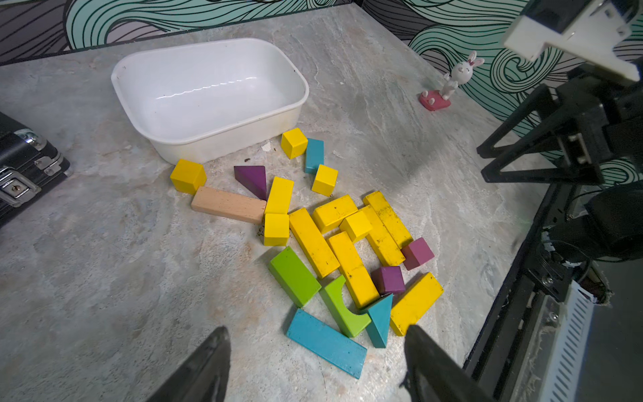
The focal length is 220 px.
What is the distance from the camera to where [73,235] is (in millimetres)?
252

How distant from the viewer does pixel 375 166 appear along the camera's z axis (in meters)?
0.402

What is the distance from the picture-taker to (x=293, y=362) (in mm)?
244

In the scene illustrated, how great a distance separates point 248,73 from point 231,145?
0.586ft

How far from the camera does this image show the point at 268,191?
330 millimetres

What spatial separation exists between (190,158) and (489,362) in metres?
0.460

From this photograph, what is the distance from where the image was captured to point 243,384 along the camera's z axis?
226 millimetres

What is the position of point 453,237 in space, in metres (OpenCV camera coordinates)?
(0.223, 0.050, 0.370)

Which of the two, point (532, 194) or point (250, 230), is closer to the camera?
point (250, 230)

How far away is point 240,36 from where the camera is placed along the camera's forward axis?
487 mm

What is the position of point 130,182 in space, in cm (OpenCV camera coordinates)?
(-24.2, -2.7, 29.1)

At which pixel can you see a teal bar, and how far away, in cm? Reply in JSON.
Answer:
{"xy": [325, 342], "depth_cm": 24.7}

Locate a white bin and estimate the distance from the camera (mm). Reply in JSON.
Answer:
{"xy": [226, 139], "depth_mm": 302}

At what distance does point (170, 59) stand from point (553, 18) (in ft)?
1.408

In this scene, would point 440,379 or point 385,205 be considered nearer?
point 440,379

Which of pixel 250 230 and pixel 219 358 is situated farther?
pixel 250 230

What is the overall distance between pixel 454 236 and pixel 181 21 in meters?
0.660

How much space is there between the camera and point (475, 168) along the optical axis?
46.2 cm

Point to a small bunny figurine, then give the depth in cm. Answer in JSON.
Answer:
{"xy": [455, 74], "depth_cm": 49.3}

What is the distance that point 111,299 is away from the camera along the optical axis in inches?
9.19
